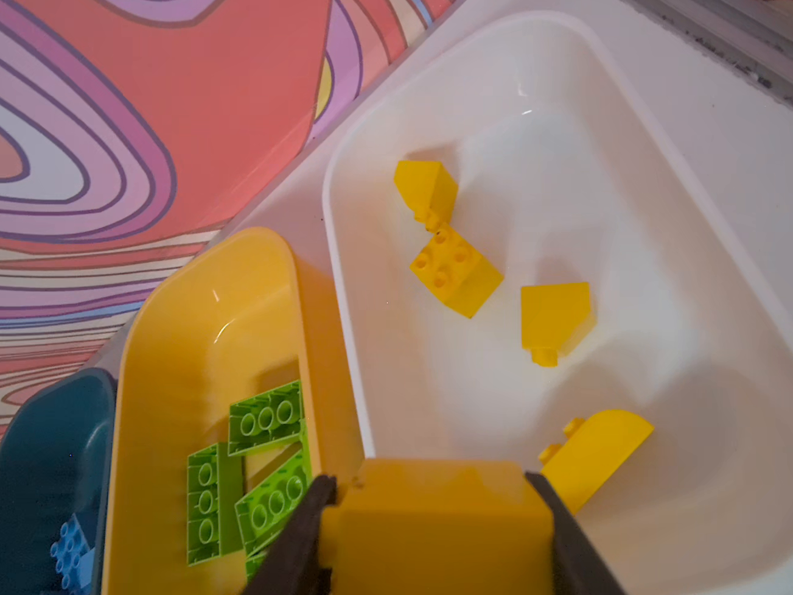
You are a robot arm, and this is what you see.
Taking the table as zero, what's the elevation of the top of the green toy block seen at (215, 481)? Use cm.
2.2 cm
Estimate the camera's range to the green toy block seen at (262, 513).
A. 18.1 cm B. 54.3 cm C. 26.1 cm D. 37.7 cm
C. 26.1 cm
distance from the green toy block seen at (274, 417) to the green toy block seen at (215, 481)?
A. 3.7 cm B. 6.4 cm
B. 6.4 cm
